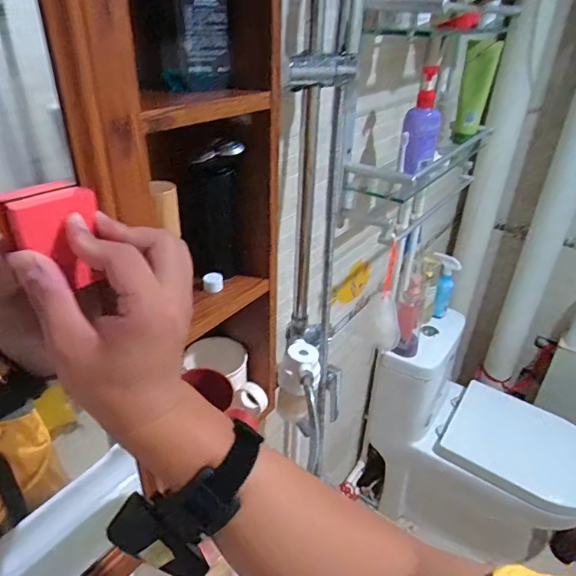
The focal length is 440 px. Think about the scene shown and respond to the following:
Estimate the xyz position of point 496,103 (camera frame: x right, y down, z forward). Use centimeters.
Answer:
(61.7, -54.6, 131.4)

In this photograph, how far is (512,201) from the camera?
143.7 centimetres

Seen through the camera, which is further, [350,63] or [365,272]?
[365,272]

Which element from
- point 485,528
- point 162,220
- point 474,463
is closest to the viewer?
point 162,220

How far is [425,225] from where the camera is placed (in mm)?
1280

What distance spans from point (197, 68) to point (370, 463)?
151.6cm

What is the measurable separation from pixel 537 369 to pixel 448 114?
45.40 inches

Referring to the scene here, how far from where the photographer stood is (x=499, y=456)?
52.24 inches

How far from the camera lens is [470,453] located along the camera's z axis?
4.442ft

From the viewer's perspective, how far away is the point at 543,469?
1277 mm

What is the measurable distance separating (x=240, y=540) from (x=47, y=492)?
73.1 centimetres

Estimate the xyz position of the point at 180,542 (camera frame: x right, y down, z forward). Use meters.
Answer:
(-0.074, 0.174, 0.304)

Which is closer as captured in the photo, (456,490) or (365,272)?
(365,272)

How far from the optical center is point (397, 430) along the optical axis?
1492 millimetres

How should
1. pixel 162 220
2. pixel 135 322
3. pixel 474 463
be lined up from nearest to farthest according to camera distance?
pixel 135 322 → pixel 162 220 → pixel 474 463

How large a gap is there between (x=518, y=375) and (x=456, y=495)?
62.9cm

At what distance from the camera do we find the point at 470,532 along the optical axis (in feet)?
5.028

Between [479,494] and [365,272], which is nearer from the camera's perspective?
[365,272]

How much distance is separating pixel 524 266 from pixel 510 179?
30.7cm

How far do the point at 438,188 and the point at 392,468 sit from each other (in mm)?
992

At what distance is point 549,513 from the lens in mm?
1278

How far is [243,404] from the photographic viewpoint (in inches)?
23.94

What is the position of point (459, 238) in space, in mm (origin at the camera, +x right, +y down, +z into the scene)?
(631, -182, 1639)
